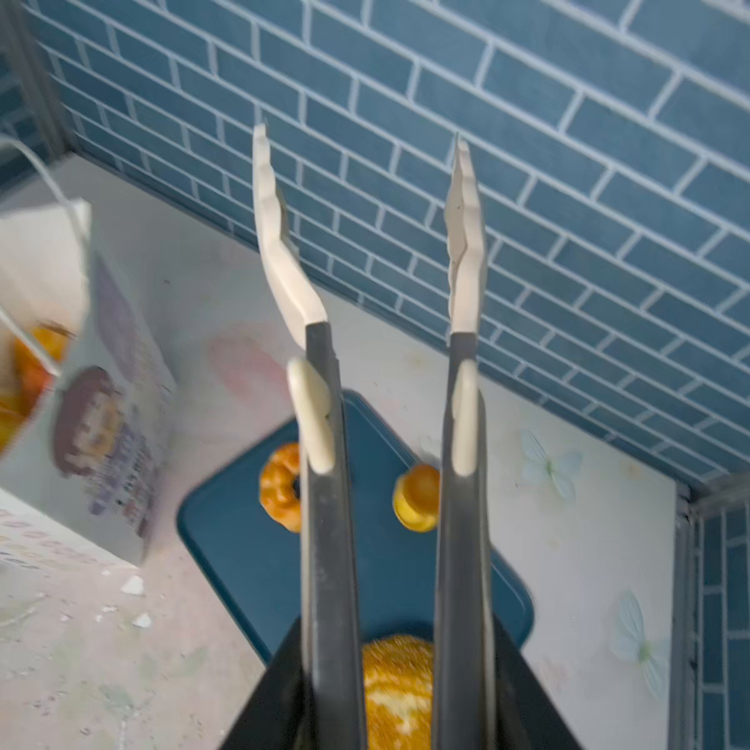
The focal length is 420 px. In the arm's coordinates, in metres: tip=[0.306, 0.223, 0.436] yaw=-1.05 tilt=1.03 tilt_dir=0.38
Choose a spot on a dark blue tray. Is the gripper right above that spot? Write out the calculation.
Dark blue tray: at (244, 550)
Going straight down, the gripper lands at: (295, 660)
Offset right in the image ~ -0.068 m
Offset up in the image ~ 0.101 m
Image right, in the arm's axes = (cos(yaw), sin(yaw)) = (cos(-1.05), sin(-1.05)) = (0.498, -0.867)
Image up, in the arm's axes = (-sin(yaw), cos(yaw)) = (0.867, 0.498)
Move = offset right * image right + offset up * image up = -0.068 * (0.498, -0.867) + 0.101 * (0.867, 0.498) = (0.054, 0.109) m
Goal = tip + move = (0.306, 0.223) + (0.054, 0.109) = (0.360, 0.332) m
Length of the move = sqrt(0.054**2 + 0.109**2) = 0.122 m
Lined up (within 0.02 m)? 0.122 >= 0.02, so no
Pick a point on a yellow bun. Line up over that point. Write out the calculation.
Yellow bun: at (399, 660)
Going straight down, the gripper lands at: (295, 660)
Offset right in the image ~ 0.099 m
Offset up in the image ~ 0.000 m
Image right, in the arm's axes = (cos(yaw), sin(yaw)) = (cos(-1.05), sin(-1.05)) = (0.498, -0.867)
Image up, in the arm's axes = (-sin(yaw), cos(yaw)) = (0.867, 0.498)
Move = offset right * image right + offset up * image up = 0.099 * (0.498, -0.867) + 0.000 * (0.867, 0.498) = (0.049, -0.086) m
Goal = tip + move = (0.306, 0.223) + (0.049, -0.086) = (0.355, 0.137) m
Length of the move = sqrt(0.049**2 + (-0.086)**2) = 0.099 m
Lined up before moving (within 0.02 m)? 0.099 >= 0.02, so no
